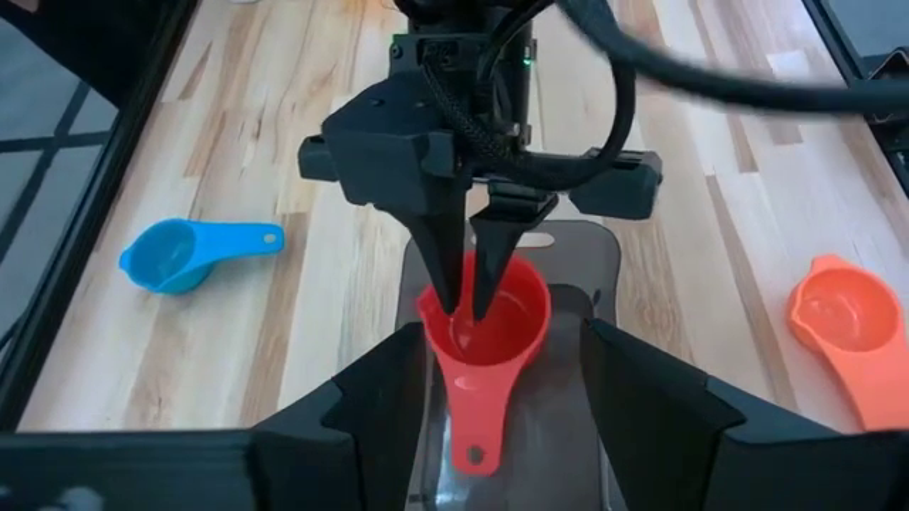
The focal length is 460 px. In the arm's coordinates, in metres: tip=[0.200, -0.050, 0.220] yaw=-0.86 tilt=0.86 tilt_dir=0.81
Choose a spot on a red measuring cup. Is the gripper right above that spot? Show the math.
Red measuring cup: at (496, 348)
Going straight down, the gripper lands at: (513, 453)
Error right in the image ~ -0.009 m
Error up in the image ~ 0.067 m
Image right, in the arm's axes = (cos(yaw), sin(yaw)) = (cos(-0.86), sin(-0.86)) = (0.652, -0.758)
Image up, in the arm's axes = (-sin(yaw), cos(yaw)) = (0.758, 0.652)
Move = error right * image right + error up * image up = -0.009 * (0.652, -0.758) + 0.067 * (0.758, 0.652) = (0.045, 0.051) m
Target = tip + move = (0.200, -0.050) + (0.045, 0.051) = (0.245, 0.001) m
Length of the move = sqrt(0.045**2 + 0.051**2) = 0.068 m
Lined up (within 0.02 m)? 0.068 >= 0.02, so no
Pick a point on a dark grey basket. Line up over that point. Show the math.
Dark grey basket: at (597, 270)
Going straight down, the gripper lands at: (513, 453)
Error right in the image ~ 0.074 m
Error up in the image ~ 0.135 m
Image right, in the arm's axes = (cos(yaw), sin(yaw)) = (cos(-0.86), sin(-0.86)) = (0.652, -0.758)
Image up, in the arm's axes = (-sin(yaw), cos(yaw)) = (0.758, 0.652)
Move = error right * image right + error up * image up = 0.074 * (0.652, -0.758) + 0.135 * (0.758, 0.652) = (0.151, 0.032) m
Target = tip + move = (0.200, -0.050) + (0.151, 0.032) = (0.351, -0.018) m
Length of the move = sqrt(0.151**2 + 0.032**2) = 0.154 m
Lined up already (within 0.02 m)? 0.154 >= 0.02, so no
